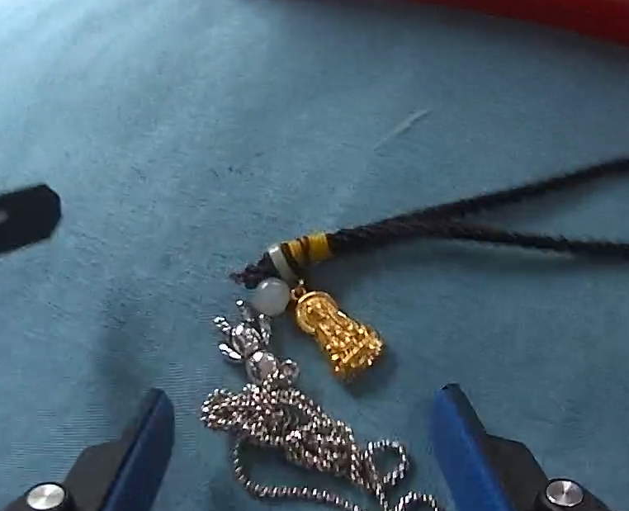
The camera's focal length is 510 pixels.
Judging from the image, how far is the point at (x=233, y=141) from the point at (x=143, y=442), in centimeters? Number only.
11
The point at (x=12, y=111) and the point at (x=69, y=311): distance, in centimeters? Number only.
14
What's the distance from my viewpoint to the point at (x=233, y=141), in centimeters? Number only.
17
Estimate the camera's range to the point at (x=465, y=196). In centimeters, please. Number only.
14
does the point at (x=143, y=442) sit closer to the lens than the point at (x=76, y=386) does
yes
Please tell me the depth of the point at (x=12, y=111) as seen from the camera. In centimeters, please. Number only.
22
